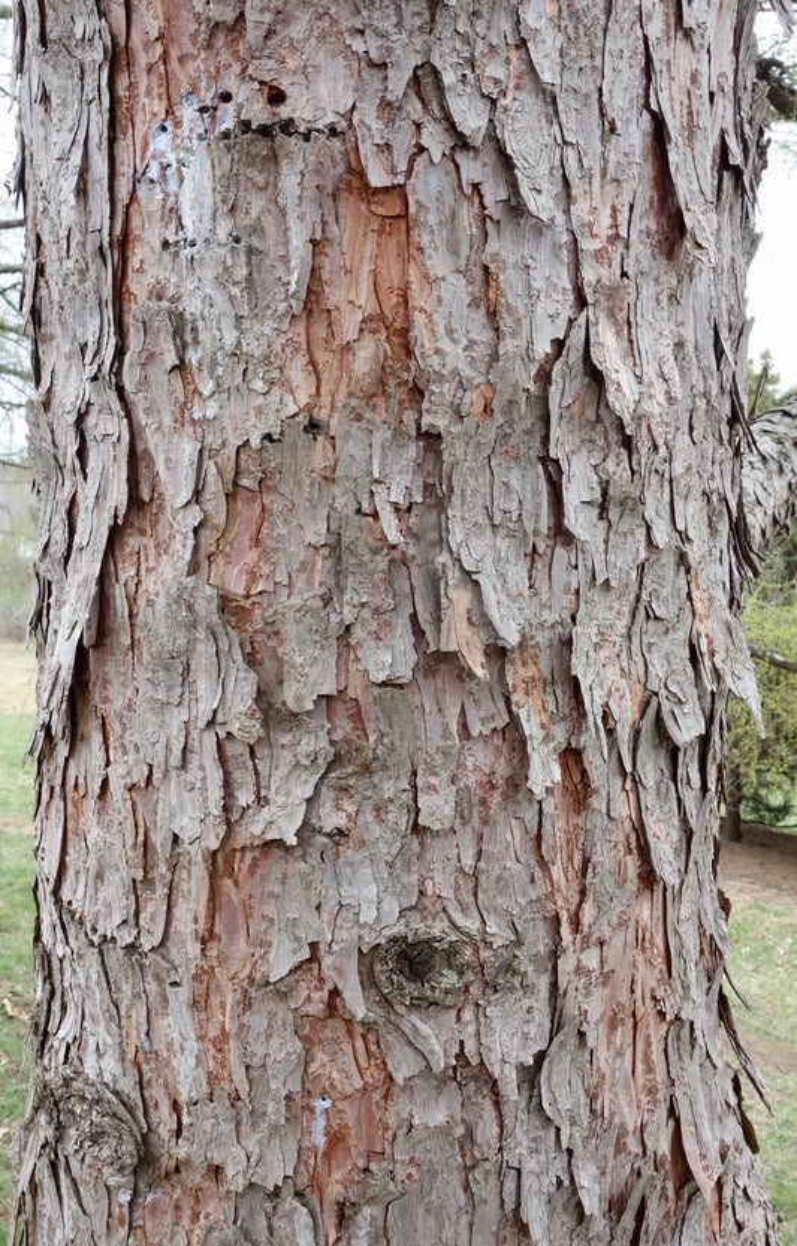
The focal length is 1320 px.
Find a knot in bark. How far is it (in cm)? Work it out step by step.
Pixel: (422, 970)
Edges: (373, 968), (473, 973)
Apparent size = sqrt((473 - 373)**2 + (973 - 968)**2) = 100 px
True size ~ 6.0 cm
Depth = focal length * true size / apparent size = 1320 * 6.0 / 100 = 79.2 cm
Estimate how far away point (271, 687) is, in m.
0.790
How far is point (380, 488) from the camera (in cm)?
78.4
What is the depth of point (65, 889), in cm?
82.3
